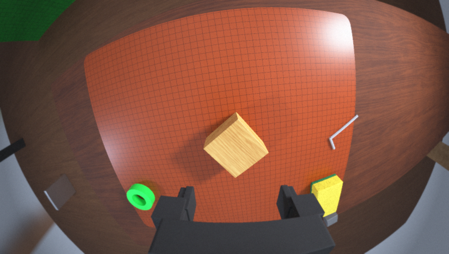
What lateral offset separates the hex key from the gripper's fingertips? right: 0.195 m
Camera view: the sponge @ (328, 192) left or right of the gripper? right
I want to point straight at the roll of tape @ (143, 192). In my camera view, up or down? down
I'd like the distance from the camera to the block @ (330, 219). roughly 0.293 m
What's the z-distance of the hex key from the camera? roughly 0.242 m
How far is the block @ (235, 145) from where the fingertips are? roughly 0.087 m
